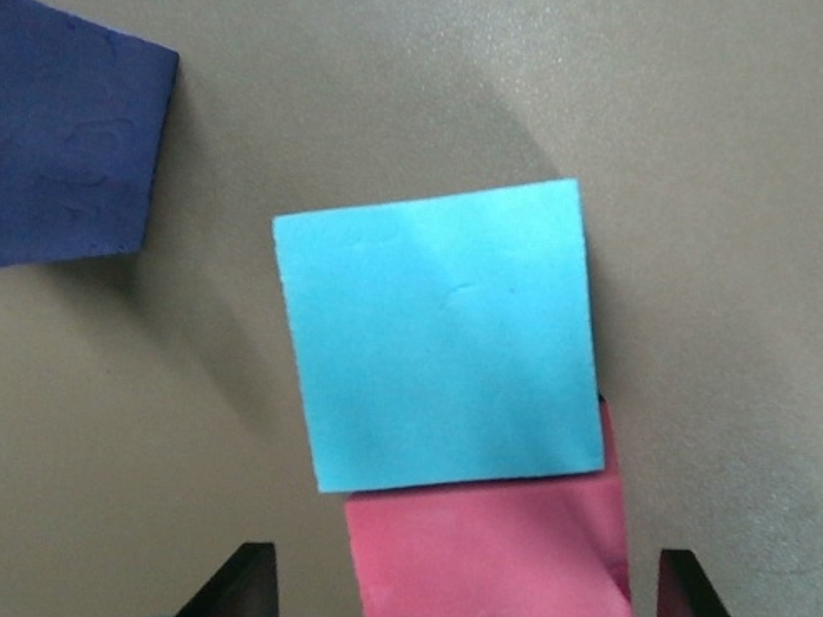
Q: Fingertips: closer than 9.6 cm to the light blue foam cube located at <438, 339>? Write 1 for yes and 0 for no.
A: 1
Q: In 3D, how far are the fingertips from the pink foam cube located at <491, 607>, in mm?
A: About 23 mm straight-line.
